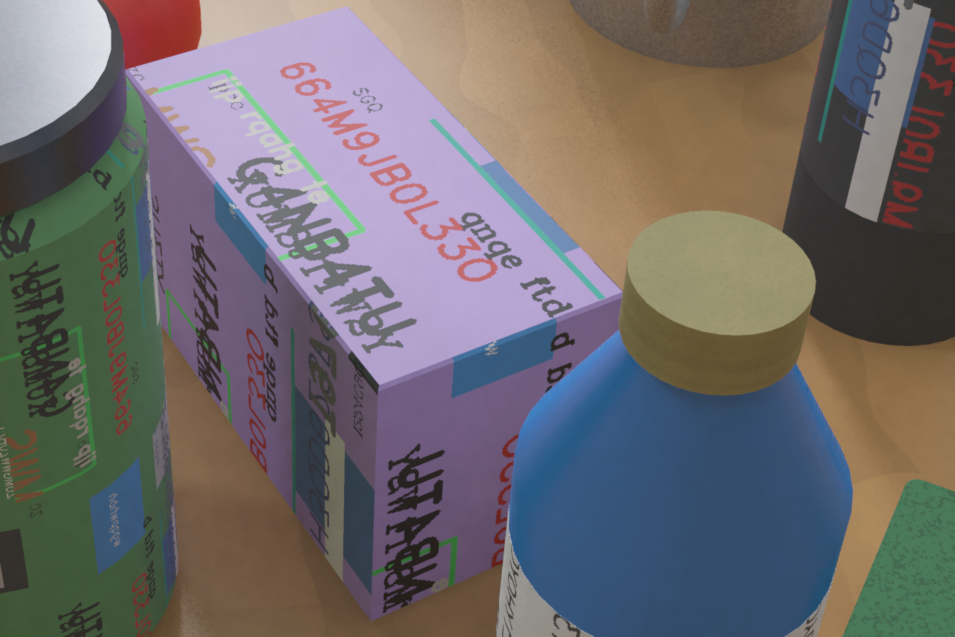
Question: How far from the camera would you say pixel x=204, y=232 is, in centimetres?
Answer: 45.4

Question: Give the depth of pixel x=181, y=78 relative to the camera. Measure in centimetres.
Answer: 46.5

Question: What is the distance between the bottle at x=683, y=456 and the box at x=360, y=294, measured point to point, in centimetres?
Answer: 12.0

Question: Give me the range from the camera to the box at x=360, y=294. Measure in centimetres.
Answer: 41.1

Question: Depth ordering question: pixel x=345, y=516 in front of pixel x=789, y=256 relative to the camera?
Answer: No

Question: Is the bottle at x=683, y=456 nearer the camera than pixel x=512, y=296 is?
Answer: Yes

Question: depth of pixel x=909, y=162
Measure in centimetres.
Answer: 48.1

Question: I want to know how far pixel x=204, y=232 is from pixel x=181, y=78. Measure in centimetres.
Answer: 4.0

